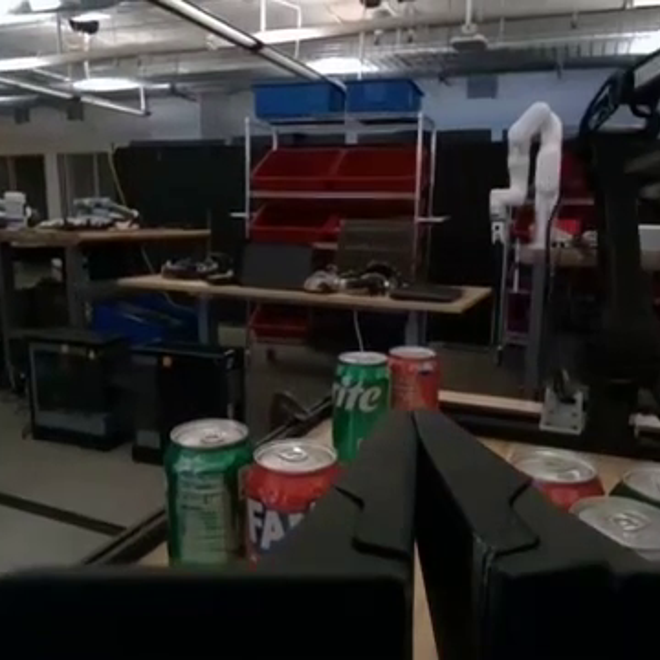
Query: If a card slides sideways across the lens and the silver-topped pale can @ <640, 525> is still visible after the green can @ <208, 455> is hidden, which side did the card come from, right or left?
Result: Left
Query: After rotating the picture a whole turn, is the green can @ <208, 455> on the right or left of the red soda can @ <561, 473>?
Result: Left
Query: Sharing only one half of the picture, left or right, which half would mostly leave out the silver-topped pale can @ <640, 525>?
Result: Left
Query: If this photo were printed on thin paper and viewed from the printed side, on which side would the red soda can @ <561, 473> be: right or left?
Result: Right
